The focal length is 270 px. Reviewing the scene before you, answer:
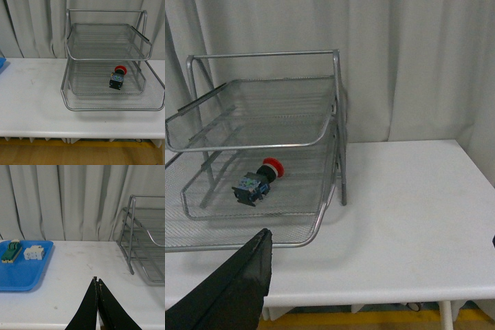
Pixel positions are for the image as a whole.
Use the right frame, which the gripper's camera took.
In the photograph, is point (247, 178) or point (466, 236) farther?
point (247, 178)

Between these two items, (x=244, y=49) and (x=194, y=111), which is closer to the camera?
(x=194, y=111)

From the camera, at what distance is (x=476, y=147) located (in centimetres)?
69.0

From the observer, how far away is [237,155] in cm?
72.5

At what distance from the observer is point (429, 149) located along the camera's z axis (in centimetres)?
69.4

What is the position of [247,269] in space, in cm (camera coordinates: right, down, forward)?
(-2.4, 3.1, 8.1)

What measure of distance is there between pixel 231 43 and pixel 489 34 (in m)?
0.585

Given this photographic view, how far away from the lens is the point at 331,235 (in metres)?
0.465

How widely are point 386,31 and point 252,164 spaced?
0.437 meters

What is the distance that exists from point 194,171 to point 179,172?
0.127ft

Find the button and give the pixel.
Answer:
[258, 183]

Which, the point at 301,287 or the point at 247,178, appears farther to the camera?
the point at 247,178

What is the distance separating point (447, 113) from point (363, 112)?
0.217 meters

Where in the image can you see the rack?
[261,54]

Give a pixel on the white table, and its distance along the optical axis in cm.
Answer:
(419,199), 53.2 cm

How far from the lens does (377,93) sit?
67.5 centimetres

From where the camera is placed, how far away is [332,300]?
14.43 inches

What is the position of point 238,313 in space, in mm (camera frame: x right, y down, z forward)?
(-25, 41, 77)

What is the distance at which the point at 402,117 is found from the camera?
2.305 ft

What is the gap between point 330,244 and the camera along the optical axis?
1.471 ft
